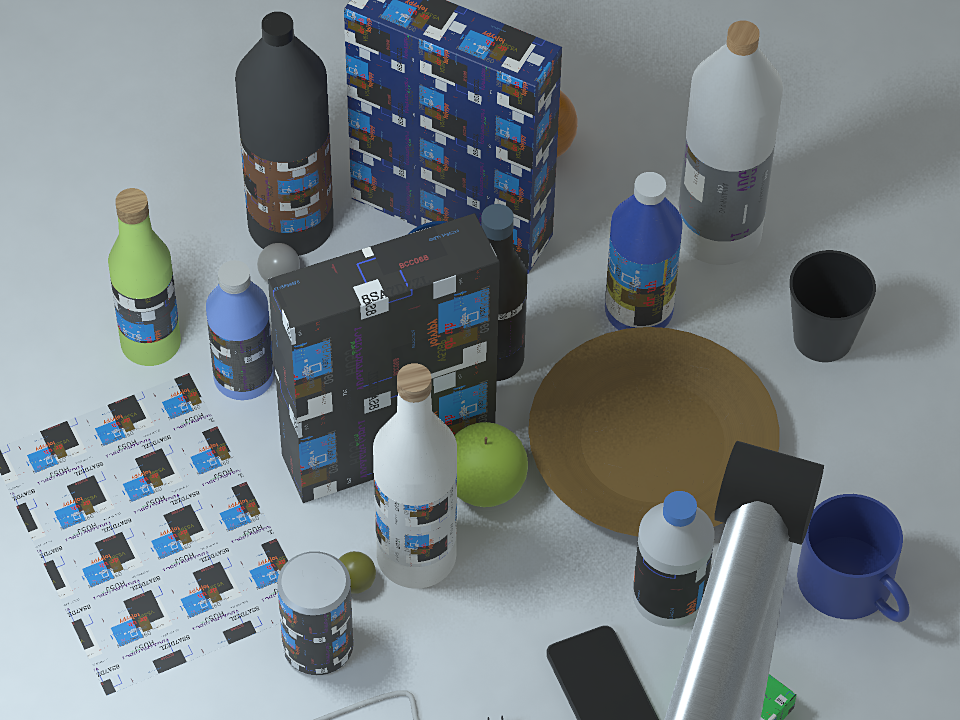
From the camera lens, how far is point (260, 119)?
2.960 meters

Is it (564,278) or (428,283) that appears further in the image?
(564,278)

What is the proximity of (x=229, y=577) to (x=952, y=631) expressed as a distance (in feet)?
2.238

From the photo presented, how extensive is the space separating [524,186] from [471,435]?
10.19 inches

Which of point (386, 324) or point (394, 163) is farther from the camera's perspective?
point (394, 163)

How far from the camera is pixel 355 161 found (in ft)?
10.241

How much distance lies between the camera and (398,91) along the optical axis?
299.2 cm

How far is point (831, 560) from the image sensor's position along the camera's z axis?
9.640ft

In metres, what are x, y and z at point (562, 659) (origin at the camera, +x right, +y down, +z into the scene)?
(0.077, 0.278, 2.871)

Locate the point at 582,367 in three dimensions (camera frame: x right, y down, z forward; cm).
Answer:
(10.1, 0.7, 304.5)

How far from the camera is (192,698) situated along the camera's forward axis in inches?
112.33

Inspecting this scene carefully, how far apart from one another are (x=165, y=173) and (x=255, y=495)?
0.404 metres

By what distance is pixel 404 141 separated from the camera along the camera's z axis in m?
3.052

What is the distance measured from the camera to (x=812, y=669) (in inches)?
113.26

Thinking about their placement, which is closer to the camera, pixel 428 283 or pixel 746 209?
pixel 428 283

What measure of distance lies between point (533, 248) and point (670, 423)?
23.4cm

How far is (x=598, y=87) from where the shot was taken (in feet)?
10.712
